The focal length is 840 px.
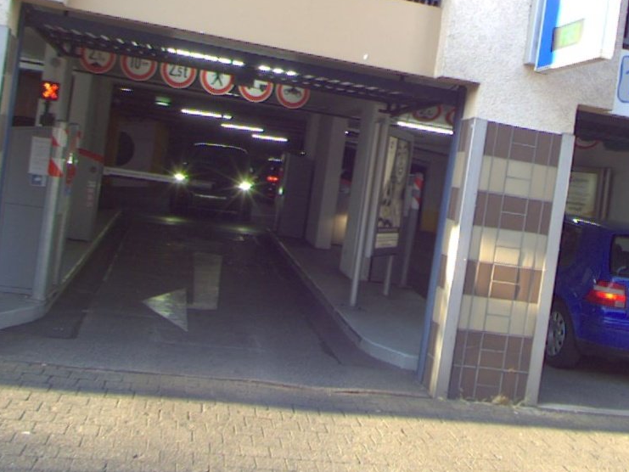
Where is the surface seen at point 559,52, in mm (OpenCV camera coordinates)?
(1644, -1183, 5425)

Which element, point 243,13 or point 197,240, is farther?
point 197,240

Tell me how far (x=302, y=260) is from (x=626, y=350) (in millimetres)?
5831

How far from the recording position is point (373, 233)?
8.80 m

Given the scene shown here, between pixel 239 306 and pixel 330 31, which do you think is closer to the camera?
pixel 330 31

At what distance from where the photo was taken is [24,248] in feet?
23.7

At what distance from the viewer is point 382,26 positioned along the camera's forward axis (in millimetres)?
6021

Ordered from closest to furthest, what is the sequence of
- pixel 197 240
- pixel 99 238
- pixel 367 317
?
1. pixel 367 317
2. pixel 99 238
3. pixel 197 240

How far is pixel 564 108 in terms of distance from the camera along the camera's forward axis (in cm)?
610

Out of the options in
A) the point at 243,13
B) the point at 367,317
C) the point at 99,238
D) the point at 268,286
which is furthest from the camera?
the point at 99,238

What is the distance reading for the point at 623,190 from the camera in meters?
11.9

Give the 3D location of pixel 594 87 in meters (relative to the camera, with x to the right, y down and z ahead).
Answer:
(2.12, -1.08, 6.13)

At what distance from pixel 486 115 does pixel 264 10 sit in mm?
1754

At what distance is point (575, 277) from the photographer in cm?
781

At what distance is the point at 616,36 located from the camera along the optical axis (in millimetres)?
4924

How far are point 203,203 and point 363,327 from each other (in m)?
11.6

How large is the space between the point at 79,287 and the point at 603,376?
5.24 metres

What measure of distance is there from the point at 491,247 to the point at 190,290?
4.21m

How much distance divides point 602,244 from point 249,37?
3.89 meters

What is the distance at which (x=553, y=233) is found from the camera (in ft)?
20.2

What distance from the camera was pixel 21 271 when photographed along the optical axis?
725cm

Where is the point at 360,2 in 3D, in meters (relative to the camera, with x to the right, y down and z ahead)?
(0.34, -1.63, 6.01)

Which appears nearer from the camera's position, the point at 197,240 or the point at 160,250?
the point at 160,250
